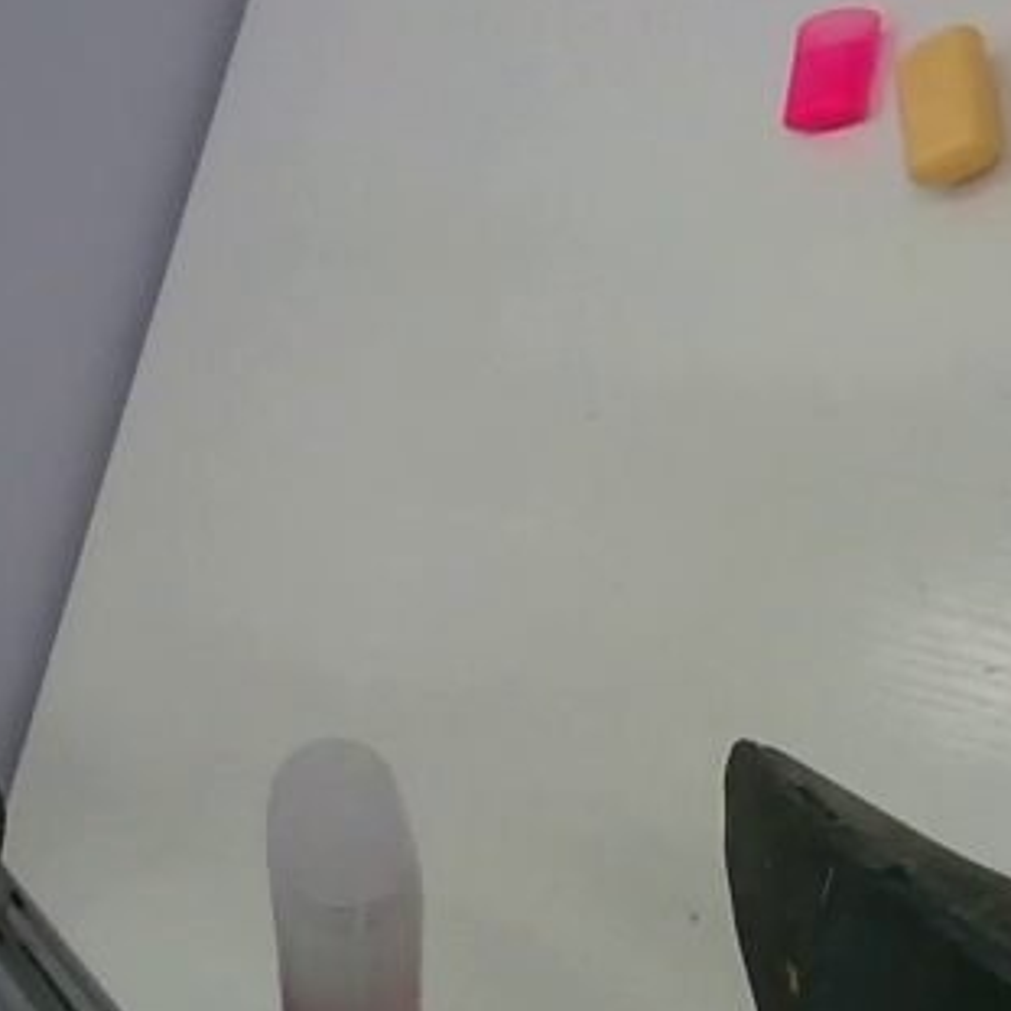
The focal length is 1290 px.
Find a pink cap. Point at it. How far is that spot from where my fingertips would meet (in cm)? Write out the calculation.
Where the fingertips would meet: pixel (356, 782), depth: about 14.9 cm
Pink cap: pixel (833, 73), depth: about 38.1 cm
Ahead = object depth - fingertip depth = 38.1 - 14.9 = 23.2 cm
Right of the fingertips: about 13.4 cm
Down from the fingertips: about -18.1 cm
Total distance = sqrt(ahead^2 + right^2 + down^2) = sqrt(23.2^2 + 13.4^2 + (-18.1)^2) = 32.3 cm
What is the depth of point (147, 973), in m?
0.60
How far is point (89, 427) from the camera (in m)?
0.78
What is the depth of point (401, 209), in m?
0.58
